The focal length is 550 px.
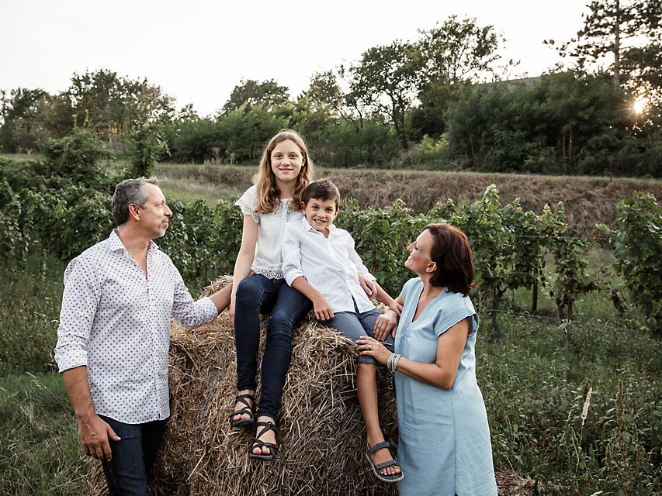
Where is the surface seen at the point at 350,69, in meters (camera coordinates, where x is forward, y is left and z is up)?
(43.51, -1.51, 14.03)

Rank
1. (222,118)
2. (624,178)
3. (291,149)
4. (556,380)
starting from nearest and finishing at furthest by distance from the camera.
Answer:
(291,149), (556,380), (624,178), (222,118)

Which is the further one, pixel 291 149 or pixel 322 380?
pixel 291 149

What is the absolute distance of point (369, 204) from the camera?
80.0 feet

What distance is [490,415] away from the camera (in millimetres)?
4317

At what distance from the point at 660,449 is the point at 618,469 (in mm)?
782

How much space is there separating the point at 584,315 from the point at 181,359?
7107mm

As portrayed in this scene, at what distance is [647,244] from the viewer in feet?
17.7

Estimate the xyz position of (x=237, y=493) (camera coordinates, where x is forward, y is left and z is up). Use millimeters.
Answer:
(2704, 460, -1202)

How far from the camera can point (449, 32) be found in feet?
122

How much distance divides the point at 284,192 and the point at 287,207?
10 centimetres

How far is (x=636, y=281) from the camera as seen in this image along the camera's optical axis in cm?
557

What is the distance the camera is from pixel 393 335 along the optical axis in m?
2.99

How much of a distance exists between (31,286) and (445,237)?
26.6 ft

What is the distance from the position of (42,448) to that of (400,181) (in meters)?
23.5

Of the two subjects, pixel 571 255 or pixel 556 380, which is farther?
pixel 571 255

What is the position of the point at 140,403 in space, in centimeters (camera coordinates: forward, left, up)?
(265, 92, -75)

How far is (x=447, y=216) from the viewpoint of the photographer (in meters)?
8.73

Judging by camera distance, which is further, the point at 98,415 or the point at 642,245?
the point at 642,245

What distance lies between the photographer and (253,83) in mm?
51385

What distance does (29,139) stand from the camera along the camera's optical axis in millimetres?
38081

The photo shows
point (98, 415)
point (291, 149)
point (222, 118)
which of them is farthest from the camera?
point (222, 118)

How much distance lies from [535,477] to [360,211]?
5.12 m
